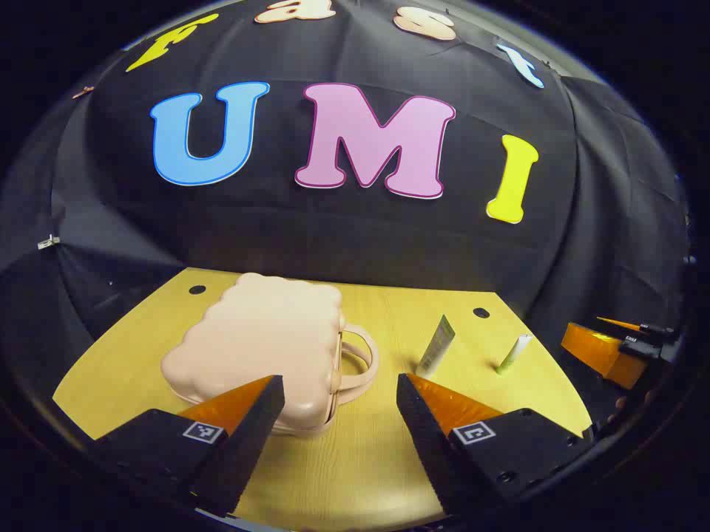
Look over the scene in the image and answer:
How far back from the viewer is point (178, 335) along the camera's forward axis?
371 millimetres

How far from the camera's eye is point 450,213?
584 millimetres

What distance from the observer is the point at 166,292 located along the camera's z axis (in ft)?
1.597

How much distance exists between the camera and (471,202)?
0.564m

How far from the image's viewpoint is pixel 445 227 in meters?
0.607

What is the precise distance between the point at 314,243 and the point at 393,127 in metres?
0.388

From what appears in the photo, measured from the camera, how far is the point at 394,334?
505 millimetres

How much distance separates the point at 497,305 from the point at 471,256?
0.213 m

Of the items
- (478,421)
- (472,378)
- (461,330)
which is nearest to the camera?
(478,421)

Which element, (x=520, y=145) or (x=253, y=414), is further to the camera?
(x=520, y=145)

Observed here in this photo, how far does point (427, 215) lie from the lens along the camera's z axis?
22.96 inches

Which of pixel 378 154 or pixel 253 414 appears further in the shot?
pixel 378 154

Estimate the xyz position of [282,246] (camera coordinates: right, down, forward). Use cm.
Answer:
(-19.3, -6.1, 61.3)

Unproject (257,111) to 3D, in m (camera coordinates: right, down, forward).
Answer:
(-0.212, -0.398, 0.391)

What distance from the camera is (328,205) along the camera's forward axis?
554 millimetres

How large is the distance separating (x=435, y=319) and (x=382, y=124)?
1.802 ft

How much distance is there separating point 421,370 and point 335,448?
232 mm

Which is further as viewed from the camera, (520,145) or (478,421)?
(520,145)

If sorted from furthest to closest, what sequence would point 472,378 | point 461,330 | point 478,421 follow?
point 461,330, point 472,378, point 478,421

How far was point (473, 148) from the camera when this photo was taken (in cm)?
48.1

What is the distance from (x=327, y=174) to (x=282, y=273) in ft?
1.126

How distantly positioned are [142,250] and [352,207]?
2.279ft

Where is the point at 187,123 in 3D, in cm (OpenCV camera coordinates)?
(-39.7, -40.3, 36.1)
